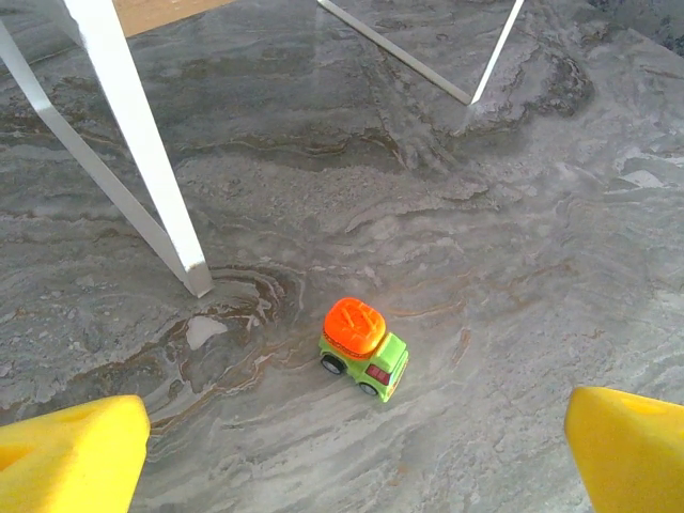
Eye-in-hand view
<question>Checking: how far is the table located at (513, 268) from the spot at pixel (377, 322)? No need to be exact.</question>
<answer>around 12 cm</answer>
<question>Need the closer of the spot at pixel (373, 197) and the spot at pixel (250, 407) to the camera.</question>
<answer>the spot at pixel (250, 407)</answer>
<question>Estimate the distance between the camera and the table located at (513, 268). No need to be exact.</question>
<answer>around 28 cm</answer>
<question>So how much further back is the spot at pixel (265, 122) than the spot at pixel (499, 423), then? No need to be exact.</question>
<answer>around 10 cm</answer>
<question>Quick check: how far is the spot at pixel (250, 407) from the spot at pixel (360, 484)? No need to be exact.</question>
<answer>around 7 cm</answer>
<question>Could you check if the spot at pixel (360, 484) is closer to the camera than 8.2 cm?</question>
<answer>no</answer>
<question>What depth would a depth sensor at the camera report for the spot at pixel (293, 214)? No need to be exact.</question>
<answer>around 28 cm</answer>
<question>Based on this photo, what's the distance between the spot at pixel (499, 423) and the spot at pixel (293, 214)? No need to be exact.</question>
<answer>around 18 cm</answer>
